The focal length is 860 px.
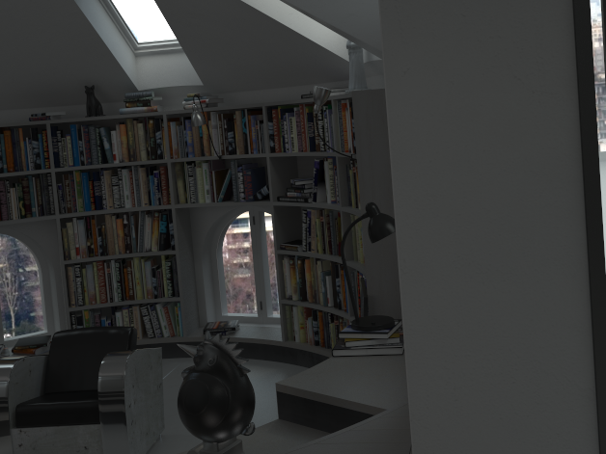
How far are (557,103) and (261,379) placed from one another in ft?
15.0

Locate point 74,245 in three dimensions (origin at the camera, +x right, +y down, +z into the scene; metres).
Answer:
(-1.87, 0.14, 7.15)

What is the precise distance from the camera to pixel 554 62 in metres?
2.26

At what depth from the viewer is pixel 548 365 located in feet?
7.83

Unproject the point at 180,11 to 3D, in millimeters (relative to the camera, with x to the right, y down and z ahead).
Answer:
(-886, -1568, 6168)

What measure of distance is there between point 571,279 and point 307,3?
2127 mm

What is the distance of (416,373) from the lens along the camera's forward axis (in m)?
2.47

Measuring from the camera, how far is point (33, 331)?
959 inches

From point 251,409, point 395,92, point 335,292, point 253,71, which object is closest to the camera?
point 395,92

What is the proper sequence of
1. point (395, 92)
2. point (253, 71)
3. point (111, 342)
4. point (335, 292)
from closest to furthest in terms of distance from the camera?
point (395, 92), point (111, 342), point (335, 292), point (253, 71)

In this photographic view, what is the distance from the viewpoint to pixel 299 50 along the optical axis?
613 cm

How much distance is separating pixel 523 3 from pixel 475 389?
3.57 ft

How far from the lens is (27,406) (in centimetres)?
497

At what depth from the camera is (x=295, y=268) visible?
21.8 ft

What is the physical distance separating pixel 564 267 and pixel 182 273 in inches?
204

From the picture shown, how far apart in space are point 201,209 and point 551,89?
5.37m

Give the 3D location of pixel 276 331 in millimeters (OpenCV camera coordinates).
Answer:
(-216, 857, 7169)

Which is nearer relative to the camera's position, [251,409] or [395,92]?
[395,92]

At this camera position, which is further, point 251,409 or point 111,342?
point 111,342

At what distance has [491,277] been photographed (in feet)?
7.81

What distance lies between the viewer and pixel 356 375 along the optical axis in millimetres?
4097

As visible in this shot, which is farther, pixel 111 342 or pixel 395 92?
pixel 111 342

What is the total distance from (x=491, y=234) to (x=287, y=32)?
151 inches
